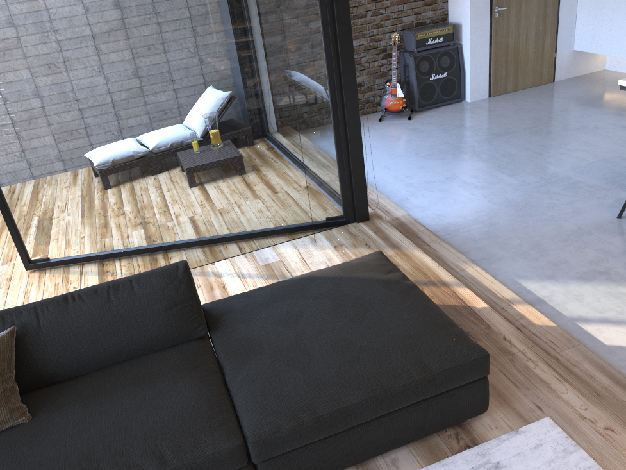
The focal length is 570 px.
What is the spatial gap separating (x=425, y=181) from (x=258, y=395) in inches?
135

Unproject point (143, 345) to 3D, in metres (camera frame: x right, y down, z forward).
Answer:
(-0.73, 0.48, 2.45)

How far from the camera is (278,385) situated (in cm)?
221

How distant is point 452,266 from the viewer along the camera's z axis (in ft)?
12.0

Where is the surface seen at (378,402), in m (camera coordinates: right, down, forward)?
(0.25, 0.63, 2.13)

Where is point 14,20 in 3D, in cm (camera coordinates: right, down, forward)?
(-182, -131, 345)

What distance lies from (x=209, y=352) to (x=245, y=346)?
0.17 meters

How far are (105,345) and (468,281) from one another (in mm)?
2144

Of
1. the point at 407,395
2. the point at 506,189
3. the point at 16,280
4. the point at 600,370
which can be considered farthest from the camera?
the point at 506,189

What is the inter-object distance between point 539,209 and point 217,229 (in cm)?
247

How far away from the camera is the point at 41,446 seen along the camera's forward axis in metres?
2.06

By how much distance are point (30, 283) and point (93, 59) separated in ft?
5.45

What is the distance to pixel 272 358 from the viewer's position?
2.35m

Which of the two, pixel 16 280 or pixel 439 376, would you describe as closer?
pixel 439 376

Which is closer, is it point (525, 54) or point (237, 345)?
point (237, 345)

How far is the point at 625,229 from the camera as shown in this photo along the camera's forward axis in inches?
157

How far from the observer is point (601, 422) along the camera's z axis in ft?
7.54

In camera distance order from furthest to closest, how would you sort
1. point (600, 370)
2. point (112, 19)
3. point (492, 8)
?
point (492, 8), point (112, 19), point (600, 370)

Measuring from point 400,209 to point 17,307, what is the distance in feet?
9.58

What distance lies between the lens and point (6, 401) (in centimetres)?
218

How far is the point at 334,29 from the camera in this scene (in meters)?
3.56

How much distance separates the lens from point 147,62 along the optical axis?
3607mm
